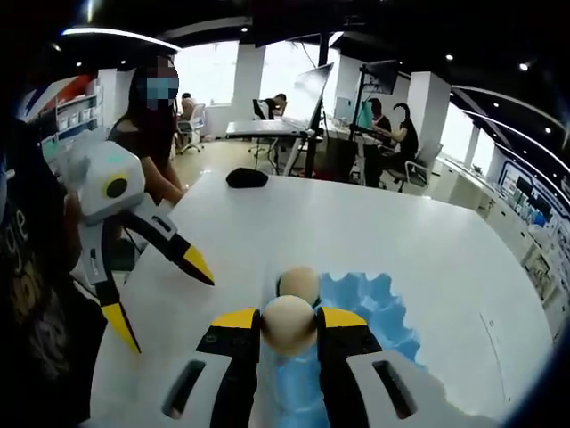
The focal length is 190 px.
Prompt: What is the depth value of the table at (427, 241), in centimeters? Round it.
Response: 33 cm

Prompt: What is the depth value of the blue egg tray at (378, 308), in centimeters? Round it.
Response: 17 cm

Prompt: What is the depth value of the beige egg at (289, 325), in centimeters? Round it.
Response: 10 cm

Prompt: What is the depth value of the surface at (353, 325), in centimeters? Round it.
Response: 8 cm

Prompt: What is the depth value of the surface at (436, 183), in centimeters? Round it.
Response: 239 cm

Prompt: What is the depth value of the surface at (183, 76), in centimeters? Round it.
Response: 303 cm

